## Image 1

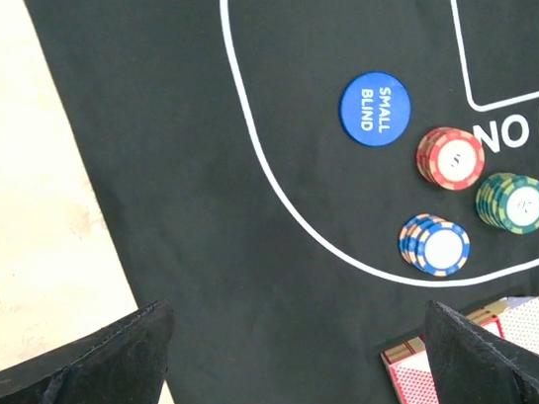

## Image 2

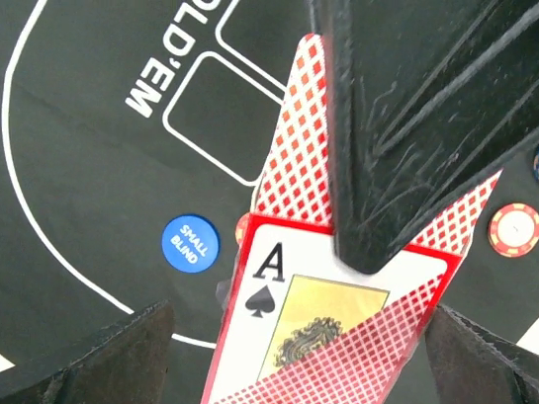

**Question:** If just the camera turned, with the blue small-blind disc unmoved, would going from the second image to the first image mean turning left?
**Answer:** Yes

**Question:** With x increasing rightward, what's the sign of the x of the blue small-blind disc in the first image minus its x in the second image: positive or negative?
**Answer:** Positive

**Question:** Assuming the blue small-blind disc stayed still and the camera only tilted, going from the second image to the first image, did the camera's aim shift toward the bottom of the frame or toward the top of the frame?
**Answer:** Toward the bottom of the frame

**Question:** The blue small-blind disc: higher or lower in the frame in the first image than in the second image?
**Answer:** Higher

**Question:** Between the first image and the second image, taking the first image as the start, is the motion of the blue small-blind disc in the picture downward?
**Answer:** Yes

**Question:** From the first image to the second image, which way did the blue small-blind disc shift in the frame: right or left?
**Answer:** Left

